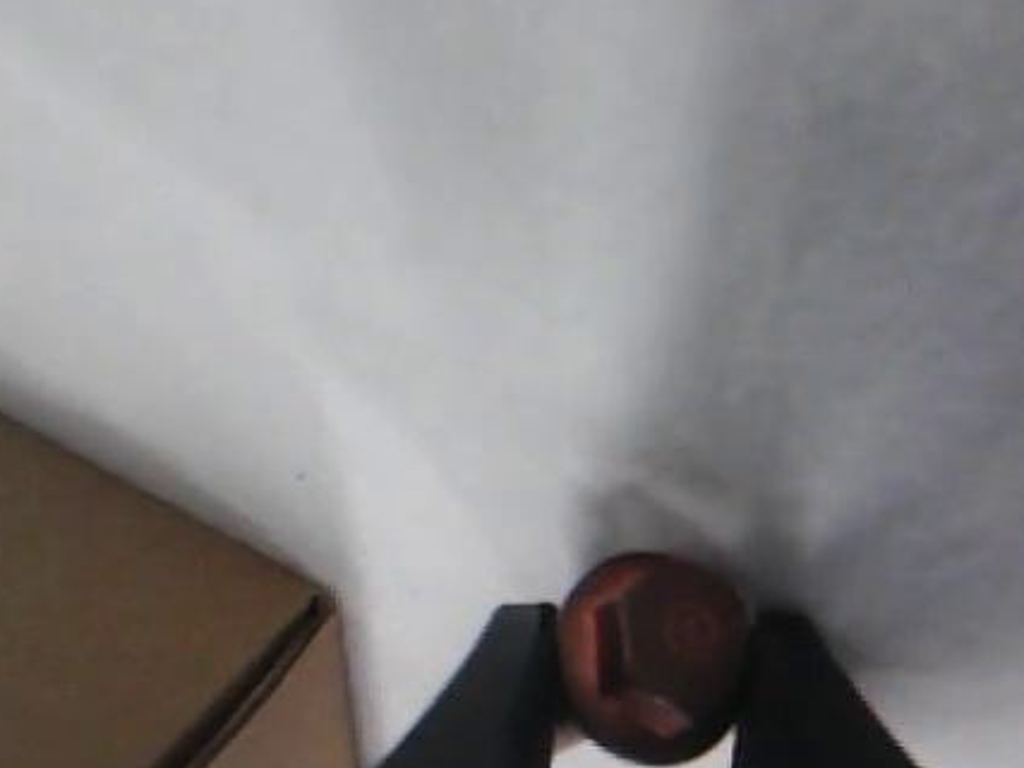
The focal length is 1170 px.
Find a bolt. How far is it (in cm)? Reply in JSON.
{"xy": [653, 654], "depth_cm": 10.7}
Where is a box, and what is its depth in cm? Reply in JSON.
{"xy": [87, 644], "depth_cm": 14.5}
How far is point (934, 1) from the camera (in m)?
0.075
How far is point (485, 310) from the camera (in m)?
0.110
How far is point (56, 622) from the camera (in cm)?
14.7
